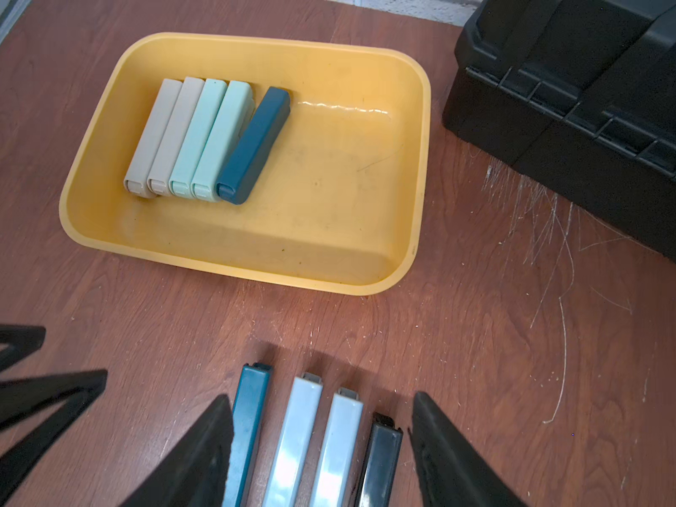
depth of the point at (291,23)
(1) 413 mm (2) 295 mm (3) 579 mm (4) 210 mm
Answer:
1
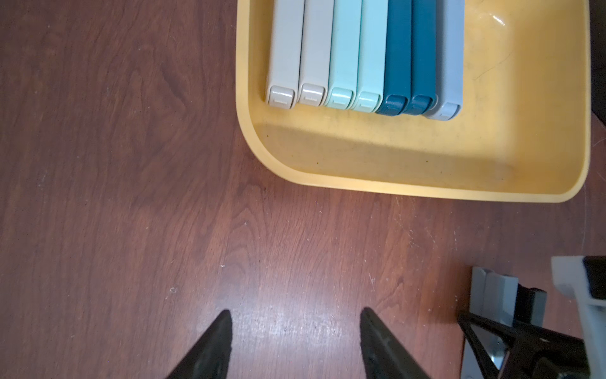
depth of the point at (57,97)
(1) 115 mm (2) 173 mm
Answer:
2
